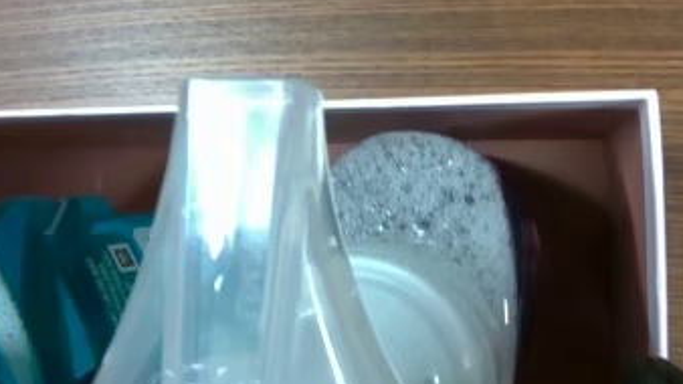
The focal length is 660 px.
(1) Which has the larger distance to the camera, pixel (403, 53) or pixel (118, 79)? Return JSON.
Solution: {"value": "pixel (118, 79)"}
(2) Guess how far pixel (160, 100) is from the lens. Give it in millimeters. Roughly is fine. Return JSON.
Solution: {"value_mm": 256}
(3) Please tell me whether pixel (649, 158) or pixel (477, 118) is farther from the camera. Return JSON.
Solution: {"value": "pixel (477, 118)"}
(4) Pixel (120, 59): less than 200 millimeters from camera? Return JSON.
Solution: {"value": false}
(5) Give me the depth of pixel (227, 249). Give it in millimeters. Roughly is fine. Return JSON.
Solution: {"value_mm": 79}
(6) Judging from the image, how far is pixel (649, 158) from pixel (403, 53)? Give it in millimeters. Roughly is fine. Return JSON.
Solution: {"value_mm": 120}
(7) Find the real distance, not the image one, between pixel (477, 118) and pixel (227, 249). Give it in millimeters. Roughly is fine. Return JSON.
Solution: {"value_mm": 95}
